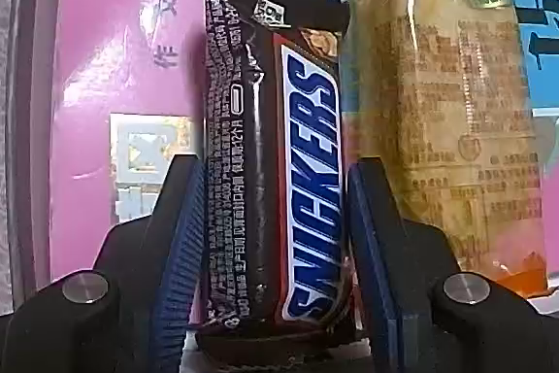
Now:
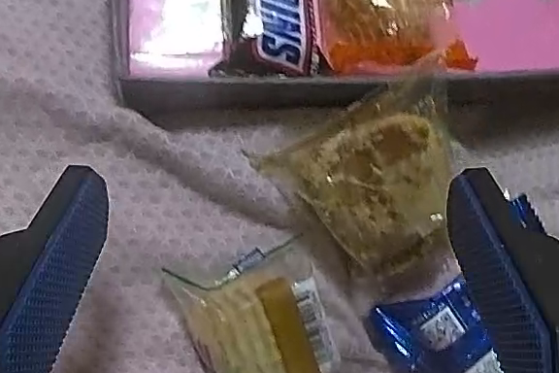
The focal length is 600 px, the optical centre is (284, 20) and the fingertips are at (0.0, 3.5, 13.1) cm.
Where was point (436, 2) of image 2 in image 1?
[522, 213]
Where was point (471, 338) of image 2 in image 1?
out of view
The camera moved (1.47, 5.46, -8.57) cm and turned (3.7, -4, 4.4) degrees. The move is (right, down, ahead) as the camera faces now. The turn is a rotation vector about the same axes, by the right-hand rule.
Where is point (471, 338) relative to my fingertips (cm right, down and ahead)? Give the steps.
In image 1: out of view, so can't triangulate
Estimated depth ≈ 16.2 cm
Right of the camera ≈ 5.8 cm
Down from the camera ≈ 9.9 cm
Offset = (right, down, depth) − fingertips = (5.8, 9.9, 16.2) − (0.0, 3.5, 13.1) = (5.8, 6.4, 3.1) cm
Between the fingers? no
